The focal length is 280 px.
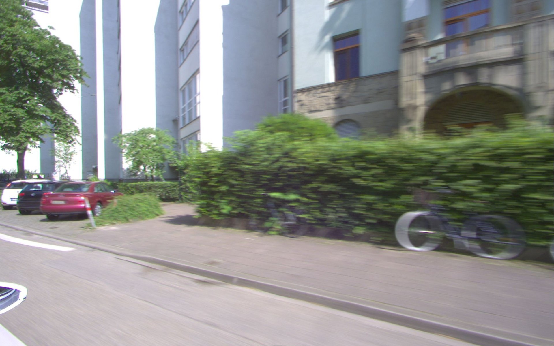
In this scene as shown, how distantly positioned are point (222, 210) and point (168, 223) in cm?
220

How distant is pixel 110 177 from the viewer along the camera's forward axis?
25637mm

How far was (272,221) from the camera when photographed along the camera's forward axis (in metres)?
6.60

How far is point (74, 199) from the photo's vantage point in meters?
10.2

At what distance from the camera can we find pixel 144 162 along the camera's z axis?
17.7 meters

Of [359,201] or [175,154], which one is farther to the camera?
[175,154]

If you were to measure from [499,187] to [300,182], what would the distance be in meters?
3.73

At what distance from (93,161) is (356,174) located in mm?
33475

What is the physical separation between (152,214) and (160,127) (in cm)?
1382

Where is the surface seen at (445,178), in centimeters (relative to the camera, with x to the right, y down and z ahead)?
(307, 0, 516)

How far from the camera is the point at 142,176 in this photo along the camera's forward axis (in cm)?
2200

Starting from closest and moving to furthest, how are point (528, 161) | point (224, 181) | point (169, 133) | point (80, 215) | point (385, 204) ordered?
point (528, 161) < point (385, 204) < point (224, 181) < point (80, 215) < point (169, 133)

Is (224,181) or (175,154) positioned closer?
(224,181)

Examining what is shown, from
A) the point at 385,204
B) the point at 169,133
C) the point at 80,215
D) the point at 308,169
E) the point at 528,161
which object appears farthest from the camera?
the point at 169,133

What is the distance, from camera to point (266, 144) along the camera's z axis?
726cm

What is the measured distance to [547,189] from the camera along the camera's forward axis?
14.5 ft

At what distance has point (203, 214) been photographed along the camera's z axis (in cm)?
837

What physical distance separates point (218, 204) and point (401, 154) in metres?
4.95

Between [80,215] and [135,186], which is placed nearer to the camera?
[80,215]

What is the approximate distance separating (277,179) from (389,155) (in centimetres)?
267

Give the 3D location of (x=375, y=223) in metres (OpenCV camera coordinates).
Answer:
(2.06, 0.92, 5.95)

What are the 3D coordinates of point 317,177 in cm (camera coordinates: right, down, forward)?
(93, -2, 647)

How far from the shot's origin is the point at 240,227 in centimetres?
765
